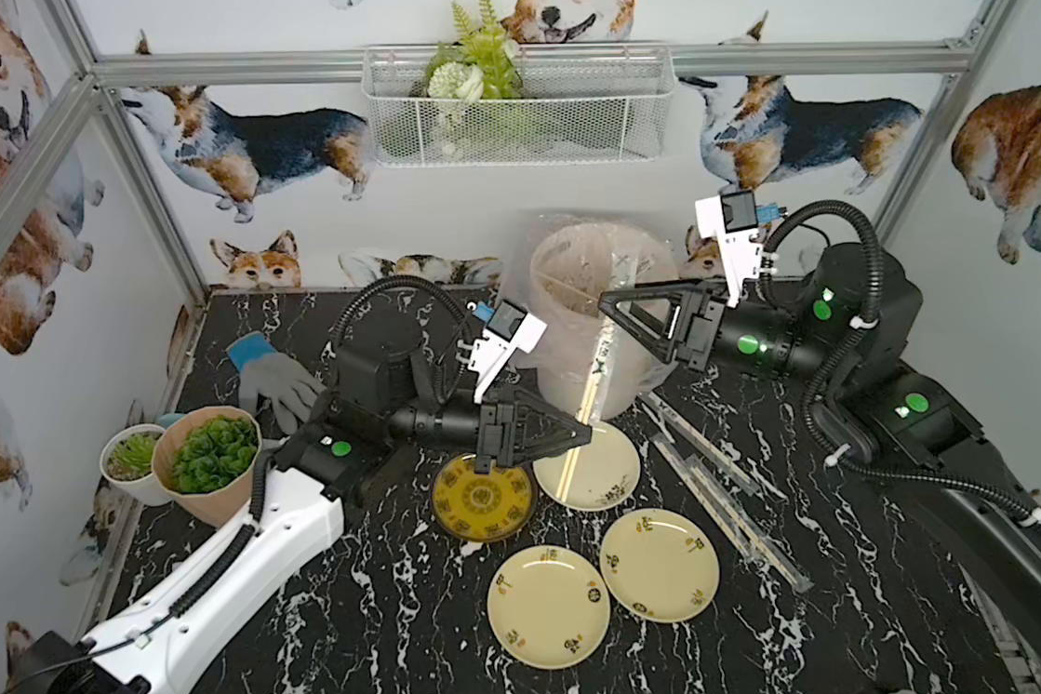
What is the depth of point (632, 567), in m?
0.907
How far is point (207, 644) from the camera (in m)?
0.452
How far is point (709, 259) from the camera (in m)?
1.256
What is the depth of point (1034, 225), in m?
0.890
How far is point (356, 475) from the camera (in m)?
0.543
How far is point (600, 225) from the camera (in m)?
0.982
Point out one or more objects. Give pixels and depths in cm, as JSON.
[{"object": "white pot green plant", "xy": [126, 452], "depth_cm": 90.9}, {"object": "artificial fern with flower", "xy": [476, 91], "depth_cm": 83.0}]
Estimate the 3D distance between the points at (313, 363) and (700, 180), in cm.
69.9
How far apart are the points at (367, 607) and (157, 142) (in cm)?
74.3
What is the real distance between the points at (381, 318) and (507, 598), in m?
0.469
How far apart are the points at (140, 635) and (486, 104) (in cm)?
67.4
